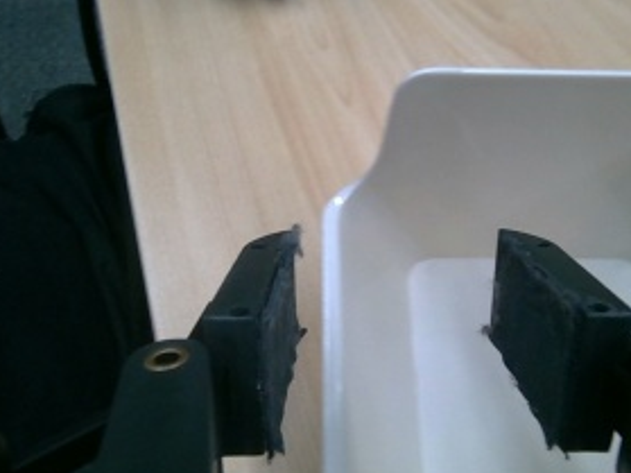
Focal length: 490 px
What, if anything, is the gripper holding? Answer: The gripper isn't holding anything, though one side of a white container sits between its fingers.
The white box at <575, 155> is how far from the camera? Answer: Around 164 millimeters
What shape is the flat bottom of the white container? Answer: Rectangular with rounded corners
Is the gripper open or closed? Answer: The gripper is open, with a wide gap between its two fingers.
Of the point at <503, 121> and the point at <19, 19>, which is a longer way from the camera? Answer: The point at <19, 19>
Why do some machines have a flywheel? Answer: A flywheel stores energy as it spins, which helps keep the machine's speed steady.
